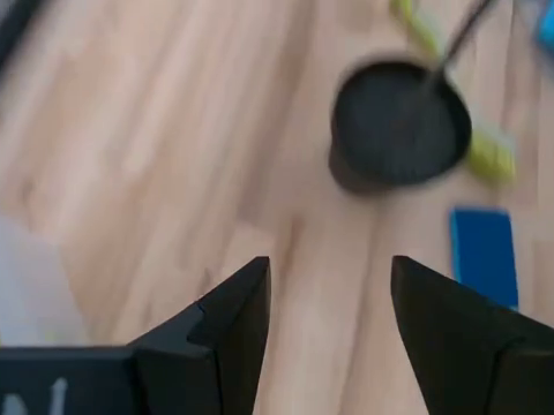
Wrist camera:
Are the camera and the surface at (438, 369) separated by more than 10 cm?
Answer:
no
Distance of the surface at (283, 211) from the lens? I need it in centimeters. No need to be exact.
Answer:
37 cm
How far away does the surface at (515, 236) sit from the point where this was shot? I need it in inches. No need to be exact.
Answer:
15 in
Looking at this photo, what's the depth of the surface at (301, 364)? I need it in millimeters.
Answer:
331 mm
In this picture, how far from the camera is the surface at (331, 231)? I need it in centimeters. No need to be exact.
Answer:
37 cm
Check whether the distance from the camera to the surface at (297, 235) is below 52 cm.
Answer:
yes
